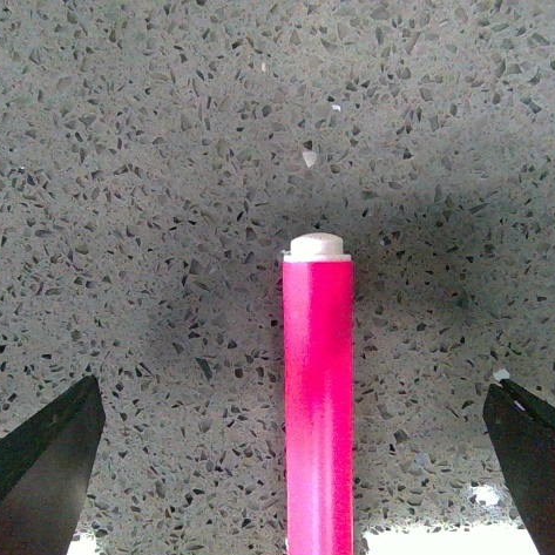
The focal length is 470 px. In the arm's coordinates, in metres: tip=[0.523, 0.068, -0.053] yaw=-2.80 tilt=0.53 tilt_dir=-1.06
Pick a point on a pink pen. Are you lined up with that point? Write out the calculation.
Pink pen: pixel (318, 272)
Going straight down, the gripper lands at: (283, 389)
Offset right in the image: about 0.007 m
Offset up in the image: about 0.025 m
Image right, in the arm's axes = (cos(yaw), sin(yaw)) = (cos(-2.80), sin(-2.80)) = (-0.942, -0.335)
Image up, in the arm's axes = (-sin(yaw), cos(yaw)) = (0.335, -0.942)
Move = offset right * image right + offset up * image up = 0.007 * (-0.942, -0.335) + 0.025 * (0.335, -0.942) = (0.002, -0.026) m
New position = tip + move = (0.523, 0.068) + (0.002, -0.026) = (0.525, 0.042) m
Length of the move = sqrt(0.002^2 + (-0.026)^2) = 0.026 m
Lined up (within 0.02 m)? 0.026 >= 0.02, so no
